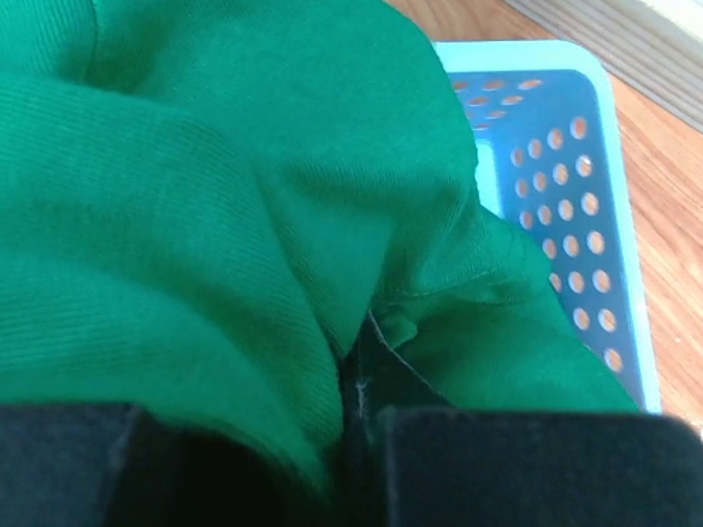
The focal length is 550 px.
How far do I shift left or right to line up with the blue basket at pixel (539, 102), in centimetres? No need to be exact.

Should be 8 cm right.

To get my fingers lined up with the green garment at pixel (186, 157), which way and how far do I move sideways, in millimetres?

Around 17 mm left.

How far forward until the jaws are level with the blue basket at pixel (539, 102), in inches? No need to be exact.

About 4 in along the axis.

